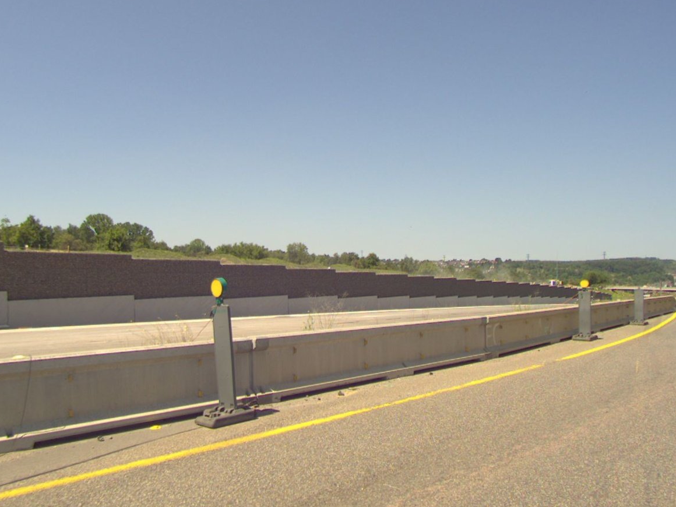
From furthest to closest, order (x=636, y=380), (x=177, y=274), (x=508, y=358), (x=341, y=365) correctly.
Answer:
(x=177, y=274) > (x=508, y=358) > (x=636, y=380) > (x=341, y=365)

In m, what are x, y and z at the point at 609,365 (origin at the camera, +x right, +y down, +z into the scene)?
(4.65, 1.89, 10.75)

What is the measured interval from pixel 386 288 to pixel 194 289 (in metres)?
36.1

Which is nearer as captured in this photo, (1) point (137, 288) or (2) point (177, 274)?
(1) point (137, 288)

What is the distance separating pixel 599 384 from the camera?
8701mm

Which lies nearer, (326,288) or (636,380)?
(636,380)

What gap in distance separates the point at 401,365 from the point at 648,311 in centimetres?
1837

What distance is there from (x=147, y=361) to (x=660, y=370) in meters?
8.49

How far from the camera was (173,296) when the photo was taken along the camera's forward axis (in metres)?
45.6

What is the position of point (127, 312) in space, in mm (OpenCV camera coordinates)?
(-15674, 4214, 41251)

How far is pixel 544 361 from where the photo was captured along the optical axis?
11196 mm

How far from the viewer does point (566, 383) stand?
8.81 meters

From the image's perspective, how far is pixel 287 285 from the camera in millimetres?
59437

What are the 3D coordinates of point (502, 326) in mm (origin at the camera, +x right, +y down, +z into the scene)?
(3244, 1410, 12118)

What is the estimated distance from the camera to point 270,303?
56.4 meters

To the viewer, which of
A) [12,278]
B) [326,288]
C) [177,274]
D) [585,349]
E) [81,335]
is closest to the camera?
[585,349]

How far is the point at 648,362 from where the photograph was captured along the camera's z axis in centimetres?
1130

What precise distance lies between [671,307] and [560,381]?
23712 millimetres

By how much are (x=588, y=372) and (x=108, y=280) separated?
3676 centimetres

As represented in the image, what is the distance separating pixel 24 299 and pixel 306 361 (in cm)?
3335

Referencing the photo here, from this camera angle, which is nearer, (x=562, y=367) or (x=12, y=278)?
(x=562, y=367)

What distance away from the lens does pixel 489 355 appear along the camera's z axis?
1126 centimetres

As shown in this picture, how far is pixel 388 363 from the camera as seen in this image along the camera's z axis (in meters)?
9.01
